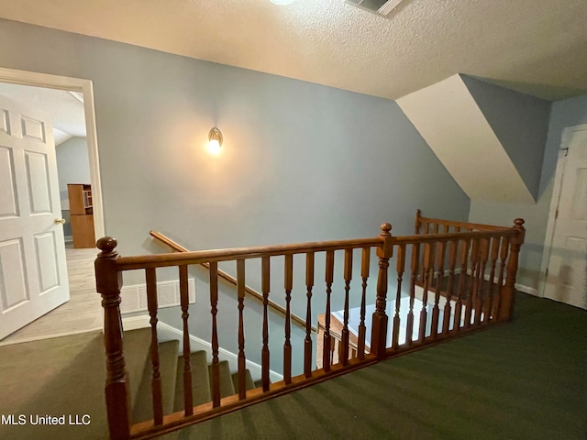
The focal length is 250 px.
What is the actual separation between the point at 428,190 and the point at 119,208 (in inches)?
135

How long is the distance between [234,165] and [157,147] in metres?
0.63

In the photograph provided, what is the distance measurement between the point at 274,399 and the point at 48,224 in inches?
97.6

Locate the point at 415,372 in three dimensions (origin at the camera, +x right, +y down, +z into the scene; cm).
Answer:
(78, 97, 159)

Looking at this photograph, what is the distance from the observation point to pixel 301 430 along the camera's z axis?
118 centimetres

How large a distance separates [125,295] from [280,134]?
196cm

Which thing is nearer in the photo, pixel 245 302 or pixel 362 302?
pixel 362 302

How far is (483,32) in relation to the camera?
165 centimetres

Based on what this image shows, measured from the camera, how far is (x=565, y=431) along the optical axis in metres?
1.21

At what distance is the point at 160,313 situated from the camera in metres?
2.20

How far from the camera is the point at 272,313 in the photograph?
2740 mm

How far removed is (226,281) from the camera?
244 cm

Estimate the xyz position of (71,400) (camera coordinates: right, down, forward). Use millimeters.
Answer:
(-1193, 971, 1349)

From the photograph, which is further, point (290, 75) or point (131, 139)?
point (290, 75)

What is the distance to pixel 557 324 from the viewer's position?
227cm

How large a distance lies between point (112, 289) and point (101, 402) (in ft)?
2.63

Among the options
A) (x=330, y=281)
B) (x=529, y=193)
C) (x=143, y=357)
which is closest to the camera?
(x=330, y=281)

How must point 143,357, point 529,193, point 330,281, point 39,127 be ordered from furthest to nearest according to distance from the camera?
point 529,193
point 39,127
point 143,357
point 330,281

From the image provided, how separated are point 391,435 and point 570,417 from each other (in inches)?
38.0

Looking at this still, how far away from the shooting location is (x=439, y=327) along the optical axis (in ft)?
10.6

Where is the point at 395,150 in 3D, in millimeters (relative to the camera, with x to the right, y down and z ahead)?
(1235, -836, 3021)

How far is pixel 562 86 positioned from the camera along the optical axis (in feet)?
7.96

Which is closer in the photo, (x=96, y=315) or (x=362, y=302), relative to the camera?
(x=362, y=302)
